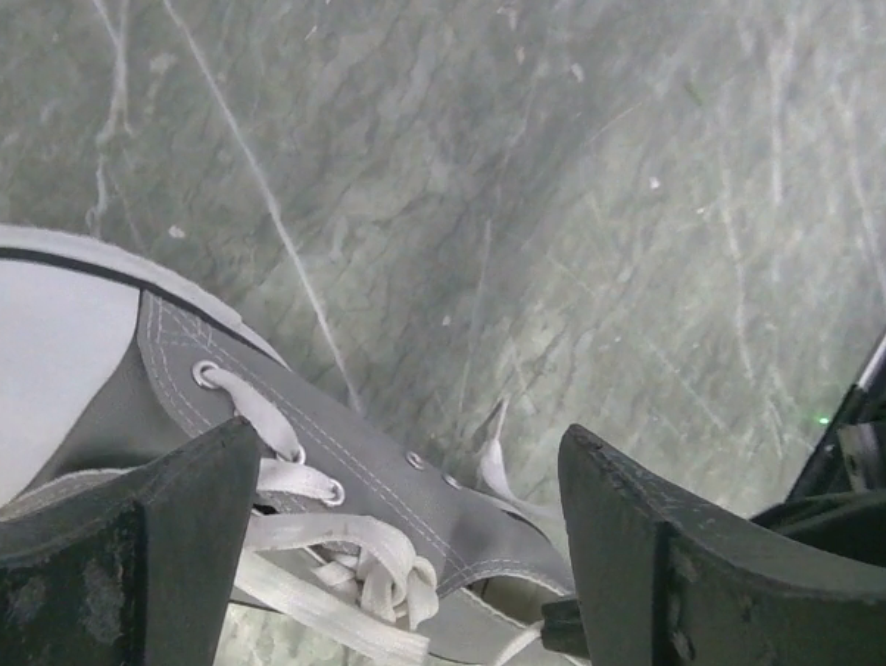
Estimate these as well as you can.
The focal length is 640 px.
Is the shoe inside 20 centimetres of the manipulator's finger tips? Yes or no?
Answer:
yes
